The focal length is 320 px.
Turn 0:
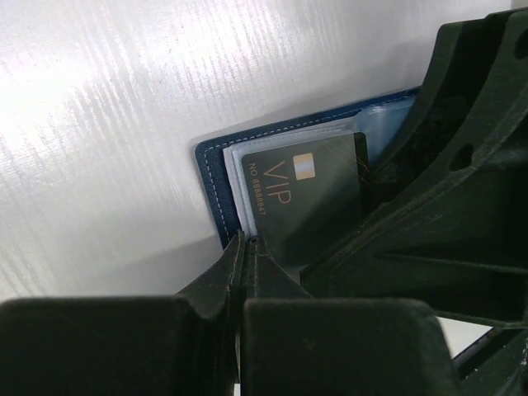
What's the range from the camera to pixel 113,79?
roughly 119 mm
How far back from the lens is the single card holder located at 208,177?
roughly 140 mm
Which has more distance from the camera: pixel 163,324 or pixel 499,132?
pixel 499,132
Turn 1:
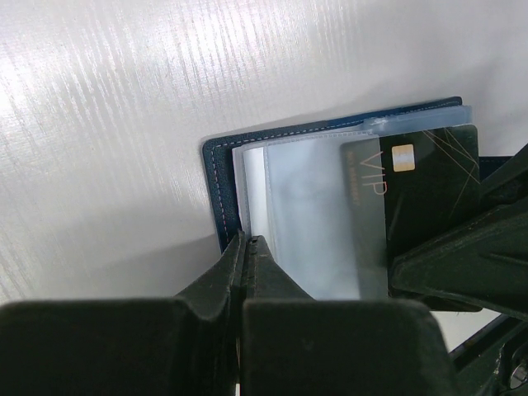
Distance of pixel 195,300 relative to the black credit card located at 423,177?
roughly 114 mm
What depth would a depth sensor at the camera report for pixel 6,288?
roughly 117 mm
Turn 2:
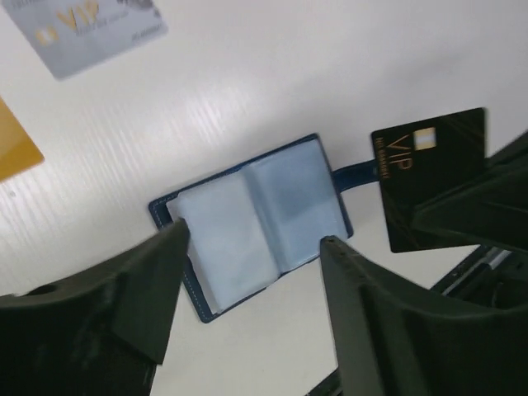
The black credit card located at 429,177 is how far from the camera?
roughly 174 mm
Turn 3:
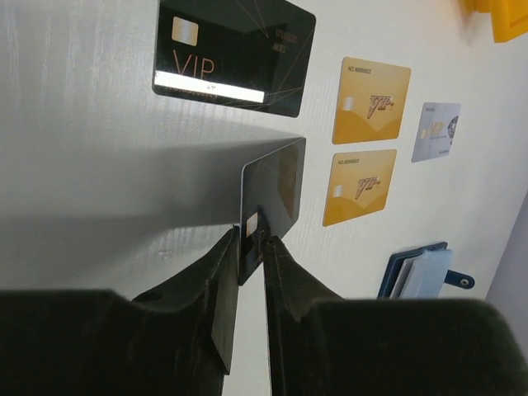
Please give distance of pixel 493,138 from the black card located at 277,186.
roughly 409 mm
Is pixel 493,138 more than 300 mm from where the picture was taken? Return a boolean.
true
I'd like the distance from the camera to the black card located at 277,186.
roughly 173 mm
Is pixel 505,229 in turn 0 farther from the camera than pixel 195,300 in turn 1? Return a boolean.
true
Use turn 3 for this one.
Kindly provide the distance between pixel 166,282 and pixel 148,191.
roughly 62 mm
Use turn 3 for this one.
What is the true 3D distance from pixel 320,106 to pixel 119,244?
roughly 135 mm
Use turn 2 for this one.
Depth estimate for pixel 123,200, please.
roughly 225 mm
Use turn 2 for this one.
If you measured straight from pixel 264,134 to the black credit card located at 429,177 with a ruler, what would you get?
roughly 139 mm
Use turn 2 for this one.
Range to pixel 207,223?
roughly 240 mm
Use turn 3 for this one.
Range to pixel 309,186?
roughly 211 mm
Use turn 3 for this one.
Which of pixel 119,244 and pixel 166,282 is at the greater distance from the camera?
pixel 119,244
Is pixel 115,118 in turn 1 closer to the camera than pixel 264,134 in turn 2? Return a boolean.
true
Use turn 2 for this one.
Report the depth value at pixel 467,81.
roughly 389 mm
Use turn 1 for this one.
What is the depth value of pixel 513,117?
roughly 226 mm
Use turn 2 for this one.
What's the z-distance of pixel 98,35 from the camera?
roughly 215 mm
